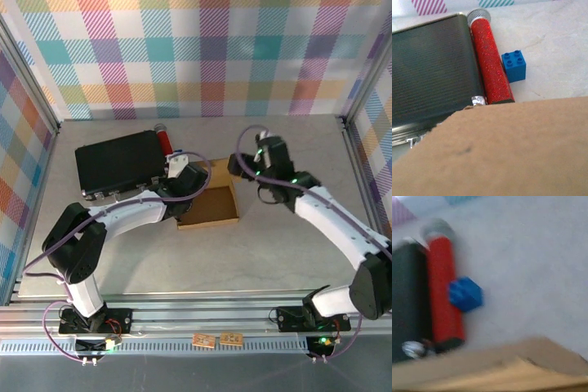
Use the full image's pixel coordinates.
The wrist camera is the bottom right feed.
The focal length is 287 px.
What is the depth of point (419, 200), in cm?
54.0
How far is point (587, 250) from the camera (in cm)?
37.1
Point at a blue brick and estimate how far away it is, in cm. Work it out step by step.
Position in the image: (465, 294)
Endpoints: (457, 277), (473, 310)
Span in the image = √((473 − 457)² + (310 − 277)²) = 37 px
Physical span ≈ 5.0 cm
Distance from the camera = focal length × physical span ÷ span in the image = 287 × 5.0 ÷ 37 = 38.8 cm
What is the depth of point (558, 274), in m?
0.38
